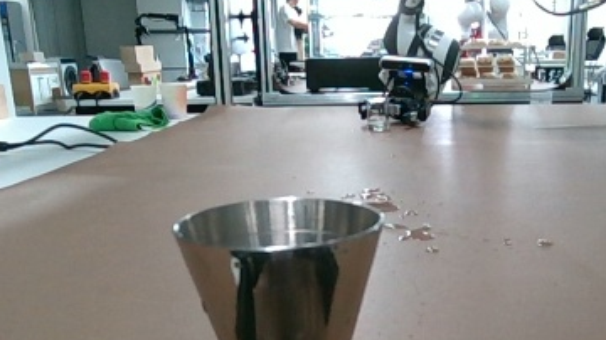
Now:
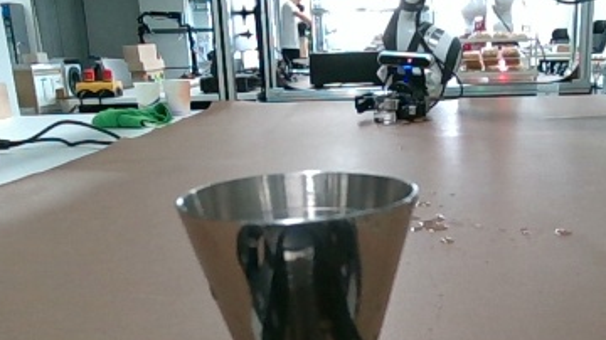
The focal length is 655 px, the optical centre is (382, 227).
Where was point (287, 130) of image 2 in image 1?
[282, 135]
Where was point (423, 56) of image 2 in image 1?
[422, 61]
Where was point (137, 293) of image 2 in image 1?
[133, 298]
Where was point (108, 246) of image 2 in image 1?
[105, 251]
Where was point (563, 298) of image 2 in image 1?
[539, 308]
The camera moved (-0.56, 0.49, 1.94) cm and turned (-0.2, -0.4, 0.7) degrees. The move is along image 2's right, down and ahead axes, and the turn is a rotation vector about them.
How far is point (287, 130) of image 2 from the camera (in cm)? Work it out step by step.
In image 1: (282, 135)
Lens distortion: small
Corrected for the turn = (282, 135) rotated by (0.2, 0.4, -0.7) degrees = (285, 134)
Shift in y = 134 - 130 = 4 px, too small to triangulate
Depth by eye ≈ 120.0 cm
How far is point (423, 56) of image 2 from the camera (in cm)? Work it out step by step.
In image 1: (422, 61)
Lens distortion: small
Corrected for the turn = (422, 61) rotated by (0.2, 0.4, -0.7) degrees = (425, 58)
Shift in x = 425 - 423 = 2 px, too small to triangulate
Depth by eye ≈ 127.6 cm
